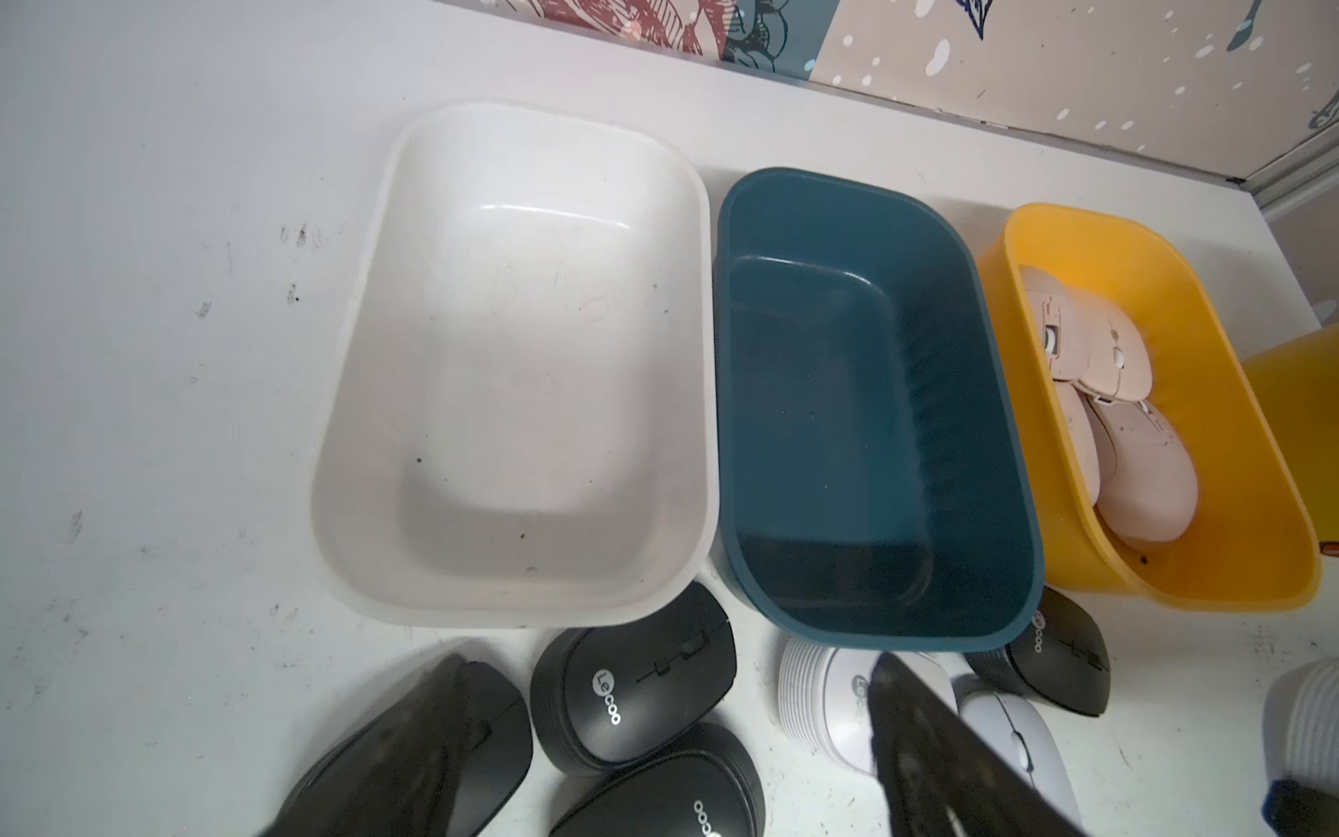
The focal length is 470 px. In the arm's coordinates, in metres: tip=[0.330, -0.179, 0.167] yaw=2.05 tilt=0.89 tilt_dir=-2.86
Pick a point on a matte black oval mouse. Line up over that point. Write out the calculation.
Matte black oval mouse: at (690, 792)
Where the gripper would land: (599, 646)
Gap right in the image ≈ 0.041 m
Gap up in the image ≈ -0.052 m
Image right, in the arm's axes = (cos(yaw), sin(yaw)) = (cos(2.05), sin(2.05)) = (-0.461, 0.887)
Image up, in the arm's axes = (-sin(yaw), cos(yaw)) = (-0.887, -0.461)
Move = gap right × image right + gap up × image up = 0.041 × (-0.461, 0.887) + (-0.052) × (-0.887, -0.461) = (0.027, 0.060) m
Goal = tip + move = (0.330, -0.179) + (0.027, 0.060) = (0.357, -0.119) m
Length of the move = √(0.027² + 0.060²) = 0.066 m
Lined up before the move (within 0.02 m)? 0.066 ≥ 0.02, so no
